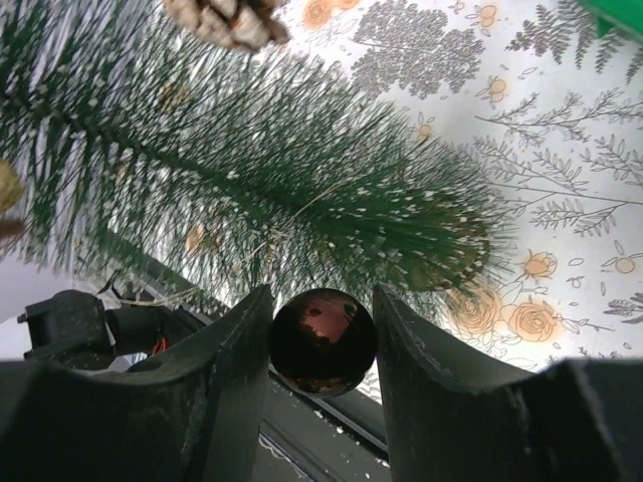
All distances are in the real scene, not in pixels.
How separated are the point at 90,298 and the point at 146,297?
0.350 feet

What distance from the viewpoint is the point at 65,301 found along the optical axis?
1.471ft

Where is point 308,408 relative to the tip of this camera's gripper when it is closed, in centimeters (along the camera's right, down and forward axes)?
(-1.4, 13.8, 23.0)

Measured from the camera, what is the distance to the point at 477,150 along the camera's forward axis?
29.5 centimetres

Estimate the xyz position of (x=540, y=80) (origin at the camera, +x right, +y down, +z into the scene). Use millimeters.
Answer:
(149, -114, 271)

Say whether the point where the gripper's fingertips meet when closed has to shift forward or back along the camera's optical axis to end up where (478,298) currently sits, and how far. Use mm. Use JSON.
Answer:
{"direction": "forward", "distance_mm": 141}

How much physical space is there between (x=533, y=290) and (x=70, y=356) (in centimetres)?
46.3

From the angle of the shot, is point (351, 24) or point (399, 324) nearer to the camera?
point (399, 324)

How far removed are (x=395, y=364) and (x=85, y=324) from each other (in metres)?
0.470

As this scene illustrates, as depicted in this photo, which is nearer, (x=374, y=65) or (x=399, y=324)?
(x=399, y=324)

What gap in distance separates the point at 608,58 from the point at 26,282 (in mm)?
843

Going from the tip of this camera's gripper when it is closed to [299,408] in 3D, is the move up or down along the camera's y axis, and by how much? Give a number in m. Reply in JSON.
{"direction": "down", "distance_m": 0.020}

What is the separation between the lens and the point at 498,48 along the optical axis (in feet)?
0.948

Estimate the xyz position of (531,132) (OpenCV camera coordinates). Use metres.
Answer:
(0.144, -0.079, 0.273)

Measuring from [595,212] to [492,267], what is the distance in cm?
7.3

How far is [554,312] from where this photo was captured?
0.260 metres

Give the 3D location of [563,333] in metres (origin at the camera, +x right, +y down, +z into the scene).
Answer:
(0.156, 0.058, 0.256)

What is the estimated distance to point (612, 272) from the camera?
242mm

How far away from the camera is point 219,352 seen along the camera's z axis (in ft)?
0.254

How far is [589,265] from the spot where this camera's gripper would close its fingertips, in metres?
0.198

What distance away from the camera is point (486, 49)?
0.965 feet

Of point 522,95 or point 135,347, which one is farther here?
point 135,347

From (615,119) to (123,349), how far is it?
0.548 metres

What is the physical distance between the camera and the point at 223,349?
8.0 centimetres

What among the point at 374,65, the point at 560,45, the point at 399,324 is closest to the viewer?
the point at 399,324

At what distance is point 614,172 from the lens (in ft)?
0.797

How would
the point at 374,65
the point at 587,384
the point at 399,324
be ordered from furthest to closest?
the point at 374,65
the point at 399,324
the point at 587,384
